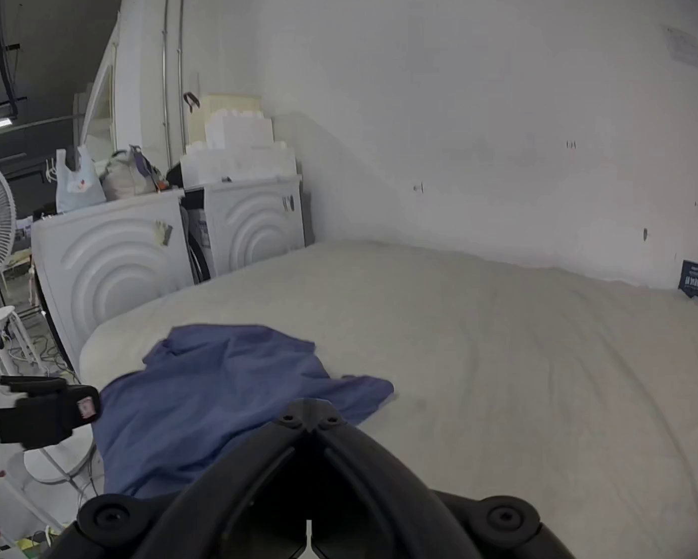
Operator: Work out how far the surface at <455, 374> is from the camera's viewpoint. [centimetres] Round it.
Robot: 42 centimetres
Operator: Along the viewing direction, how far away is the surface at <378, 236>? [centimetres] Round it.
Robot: 137 centimetres
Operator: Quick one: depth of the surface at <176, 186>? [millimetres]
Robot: 1060 millimetres
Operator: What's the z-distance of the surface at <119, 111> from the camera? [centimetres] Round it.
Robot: 149 centimetres
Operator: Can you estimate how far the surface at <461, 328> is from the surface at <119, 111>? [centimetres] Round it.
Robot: 264 centimetres
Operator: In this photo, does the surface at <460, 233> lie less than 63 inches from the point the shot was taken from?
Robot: yep
